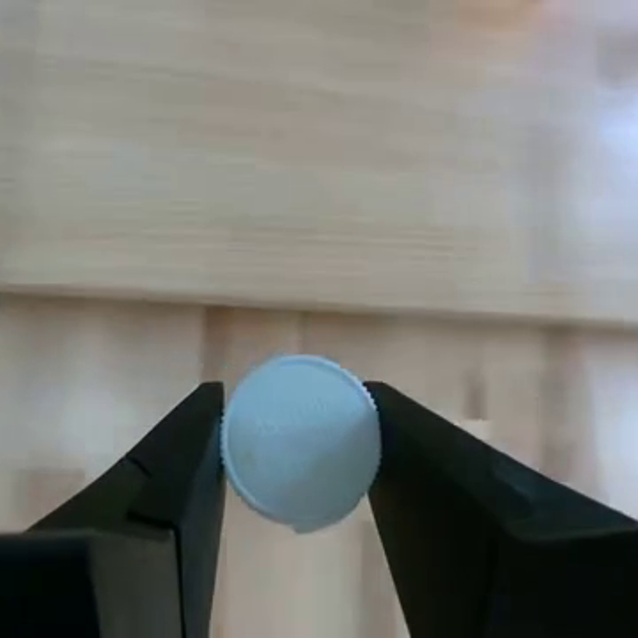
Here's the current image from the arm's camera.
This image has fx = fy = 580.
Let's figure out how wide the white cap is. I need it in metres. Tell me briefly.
0.026 meters, roughly.
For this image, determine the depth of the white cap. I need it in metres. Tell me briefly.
Approximately 0.092 meters.
